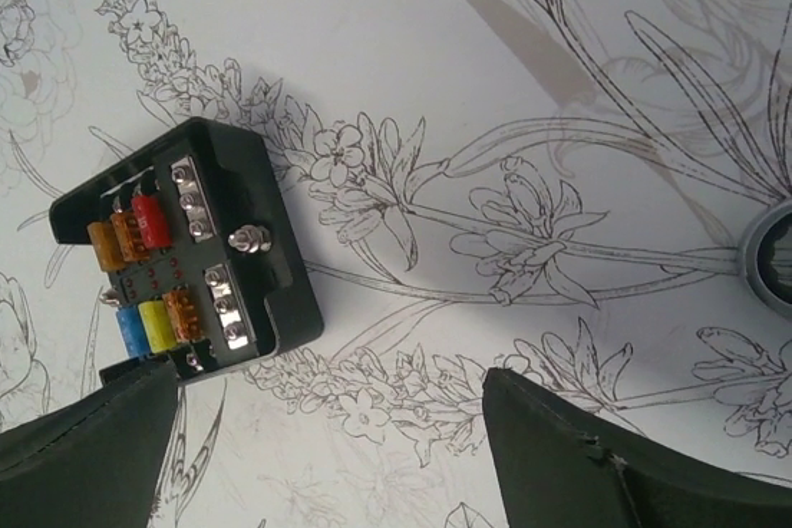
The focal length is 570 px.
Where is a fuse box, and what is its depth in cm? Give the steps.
Location: (184, 221)
Edge pixels: (145, 147), (219, 372)
Size in the image = √((219 - 145)² + (372 - 147)²) = 237 px
Actual size ≈ 8.5 cm
Depth = focal length · actual size / size in the image = 570 · 8.5 / 237 = 20.4 cm
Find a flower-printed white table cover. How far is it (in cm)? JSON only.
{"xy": [528, 155], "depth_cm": 17.5}
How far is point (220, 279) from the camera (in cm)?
19.9
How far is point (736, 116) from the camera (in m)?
0.150
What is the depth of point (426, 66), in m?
0.184
